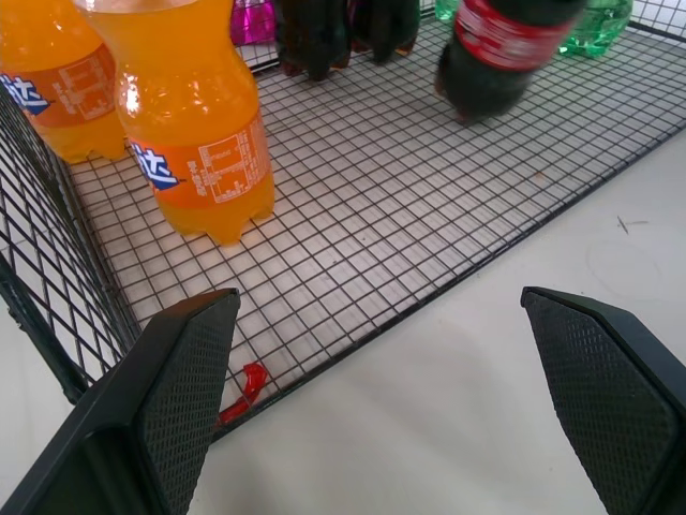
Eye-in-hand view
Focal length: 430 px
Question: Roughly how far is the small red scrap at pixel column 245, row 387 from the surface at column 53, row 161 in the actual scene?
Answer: roughly 216 mm

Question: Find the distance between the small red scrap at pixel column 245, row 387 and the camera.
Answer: roughly 178 mm

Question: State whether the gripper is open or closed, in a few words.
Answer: The gripper is open.

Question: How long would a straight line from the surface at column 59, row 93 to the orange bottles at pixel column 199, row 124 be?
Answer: roughly 128 mm

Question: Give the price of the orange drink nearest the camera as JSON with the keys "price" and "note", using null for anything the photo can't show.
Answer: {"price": null, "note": "The price can't be told from this photo."}

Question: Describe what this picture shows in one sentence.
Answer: An open black gripper is over a white surface in front of a black wire mesh basket holding several plastic drink bottles, including orange, dark and green ones, with a small red piece near the basket's front corner.

